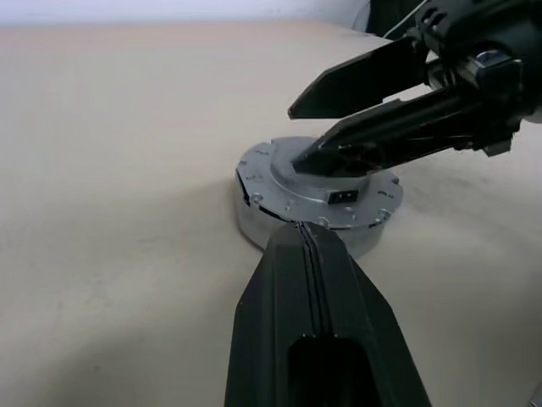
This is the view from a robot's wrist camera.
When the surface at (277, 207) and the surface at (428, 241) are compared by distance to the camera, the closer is the surface at (277, 207).
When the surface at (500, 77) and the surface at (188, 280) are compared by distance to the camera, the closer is the surface at (500, 77).
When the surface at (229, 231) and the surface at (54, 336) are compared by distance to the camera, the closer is the surface at (54, 336).
